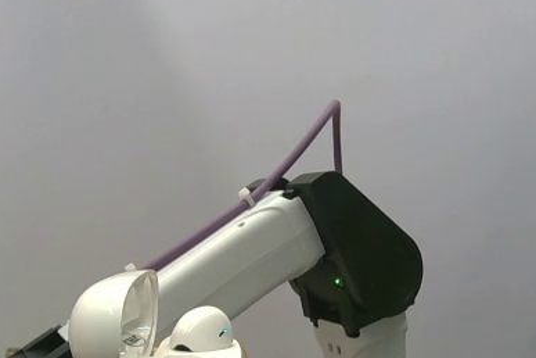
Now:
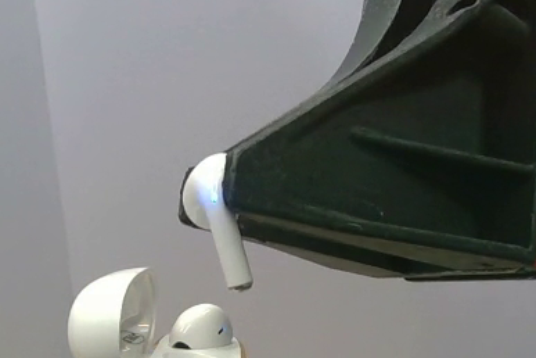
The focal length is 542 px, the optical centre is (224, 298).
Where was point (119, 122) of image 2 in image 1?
[38, 178]
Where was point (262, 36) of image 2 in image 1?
[170, 131]
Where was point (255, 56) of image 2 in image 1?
[163, 145]
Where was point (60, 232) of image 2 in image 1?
out of view
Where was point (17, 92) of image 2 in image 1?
out of view
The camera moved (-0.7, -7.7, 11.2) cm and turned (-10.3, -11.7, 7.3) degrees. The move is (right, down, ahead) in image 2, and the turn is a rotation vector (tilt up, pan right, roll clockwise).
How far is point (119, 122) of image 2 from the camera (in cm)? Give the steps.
Match in image 1: (38, 178)
Lens distortion: small
With the camera's turn undone = (38, 178) rotated by (10.3, 11.7, -7.3) degrees = (129, 98)
Parallax in y = 98 - 122 = -24 px
Pixels from centre = 98 - 298 = -200 px
Depth = (focal length * move down - pixels from centre * move ahead) / parallax = (542 * (-7.7) - (-200) * 11.2) / (-24) = (-4173.4 - (-2240)) / (-24) = -1933.4 / (-24) = 80.6 cm
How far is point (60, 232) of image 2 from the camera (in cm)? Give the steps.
Match in image 1: out of view, so can't triangulate
Depth: about 90.8 cm
